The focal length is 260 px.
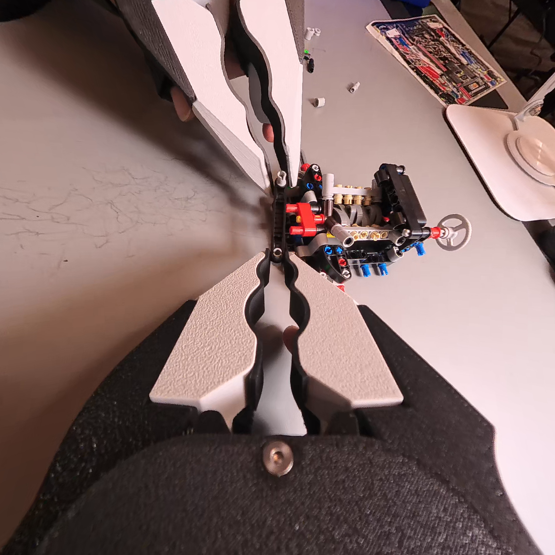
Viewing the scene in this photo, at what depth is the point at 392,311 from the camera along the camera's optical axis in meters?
0.185

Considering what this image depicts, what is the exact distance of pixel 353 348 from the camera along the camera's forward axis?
0.253 feet

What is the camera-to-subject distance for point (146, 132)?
18.4 cm

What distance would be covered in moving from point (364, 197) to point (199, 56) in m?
0.122

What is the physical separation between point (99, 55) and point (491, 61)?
1.850 ft

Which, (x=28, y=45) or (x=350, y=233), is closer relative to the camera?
(x=350, y=233)

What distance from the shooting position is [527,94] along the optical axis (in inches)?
81.99

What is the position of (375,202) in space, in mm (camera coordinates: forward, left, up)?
(174, -67, 51)

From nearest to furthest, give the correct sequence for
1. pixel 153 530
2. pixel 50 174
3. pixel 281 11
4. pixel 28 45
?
1. pixel 153 530
2. pixel 281 11
3. pixel 50 174
4. pixel 28 45

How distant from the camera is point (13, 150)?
0.153 meters

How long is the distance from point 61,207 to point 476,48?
625 mm

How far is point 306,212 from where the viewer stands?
159 millimetres

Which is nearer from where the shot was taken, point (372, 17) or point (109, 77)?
point (109, 77)

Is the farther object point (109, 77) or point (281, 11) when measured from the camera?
point (109, 77)

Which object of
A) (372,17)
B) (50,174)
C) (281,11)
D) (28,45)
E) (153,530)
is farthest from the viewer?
(372,17)

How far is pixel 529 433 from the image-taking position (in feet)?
0.588

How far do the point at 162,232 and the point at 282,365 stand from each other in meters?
0.108

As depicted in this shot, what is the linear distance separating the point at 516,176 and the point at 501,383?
250 mm

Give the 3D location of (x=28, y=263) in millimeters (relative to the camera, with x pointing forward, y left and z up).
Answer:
(134, 128, 7)

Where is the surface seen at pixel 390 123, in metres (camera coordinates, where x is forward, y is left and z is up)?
(0.272, -0.120, 0.163)

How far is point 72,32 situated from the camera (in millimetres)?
198

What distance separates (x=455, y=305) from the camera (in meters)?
0.204

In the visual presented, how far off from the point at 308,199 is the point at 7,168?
0.574 ft
